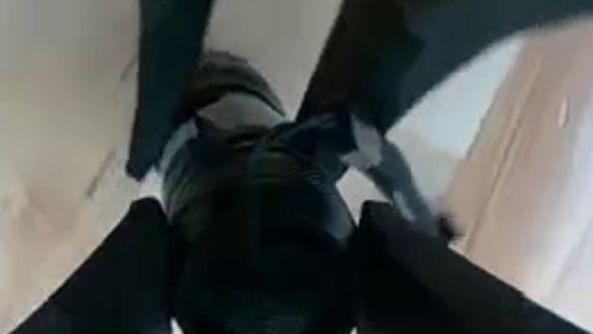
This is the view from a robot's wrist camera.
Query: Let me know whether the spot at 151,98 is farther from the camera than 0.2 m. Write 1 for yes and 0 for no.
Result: 0
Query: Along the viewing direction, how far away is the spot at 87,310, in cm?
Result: 7.0 cm
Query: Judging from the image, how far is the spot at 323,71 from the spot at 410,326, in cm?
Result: 7.9 cm
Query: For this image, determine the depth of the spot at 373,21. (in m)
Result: 0.137 m
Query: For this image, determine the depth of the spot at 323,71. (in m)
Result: 0.151 m
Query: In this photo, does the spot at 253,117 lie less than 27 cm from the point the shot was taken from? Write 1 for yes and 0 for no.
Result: 1
